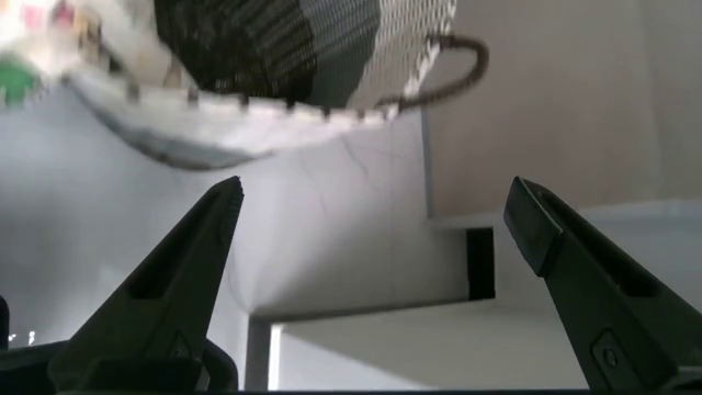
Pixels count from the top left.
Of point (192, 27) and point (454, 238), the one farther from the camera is point (454, 238).
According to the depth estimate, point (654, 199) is 74.0 cm from the camera.
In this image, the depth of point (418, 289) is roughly 104.8 cm.
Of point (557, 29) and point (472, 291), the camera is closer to point (557, 29).
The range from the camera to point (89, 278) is 54.1 cm.
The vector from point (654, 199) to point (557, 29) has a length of 46.3 cm.
